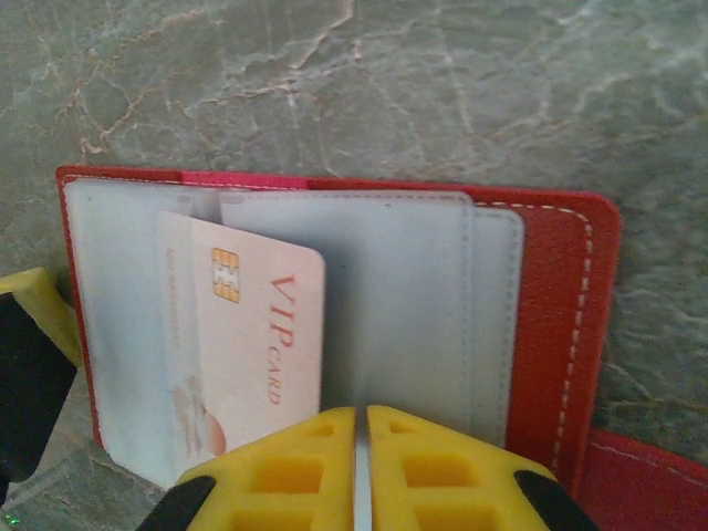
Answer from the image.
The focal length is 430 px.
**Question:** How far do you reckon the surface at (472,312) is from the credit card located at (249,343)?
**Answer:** About 5.2 cm, straight-line.

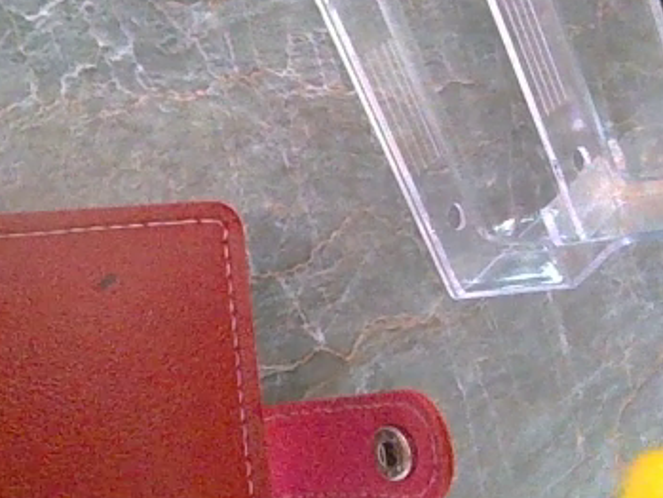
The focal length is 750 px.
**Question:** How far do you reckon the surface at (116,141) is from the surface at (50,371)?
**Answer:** About 4.8 cm, straight-line.

